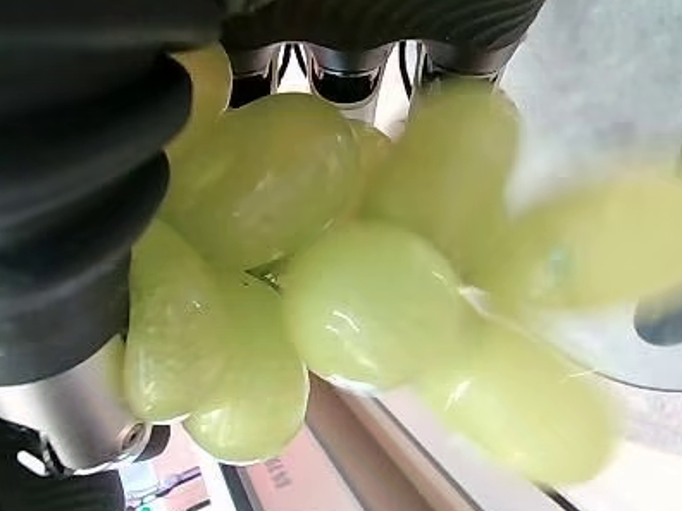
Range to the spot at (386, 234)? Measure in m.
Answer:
0.08 m
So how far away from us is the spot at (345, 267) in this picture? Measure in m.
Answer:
0.07 m
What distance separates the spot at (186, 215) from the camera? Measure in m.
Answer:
0.08 m
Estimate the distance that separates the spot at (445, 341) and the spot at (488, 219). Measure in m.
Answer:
0.02 m
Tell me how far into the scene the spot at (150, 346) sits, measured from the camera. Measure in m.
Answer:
0.08 m
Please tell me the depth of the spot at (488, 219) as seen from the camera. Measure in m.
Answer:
0.08 m
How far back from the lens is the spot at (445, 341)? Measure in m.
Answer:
0.08 m
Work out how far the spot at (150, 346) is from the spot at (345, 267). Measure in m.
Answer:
0.03 m
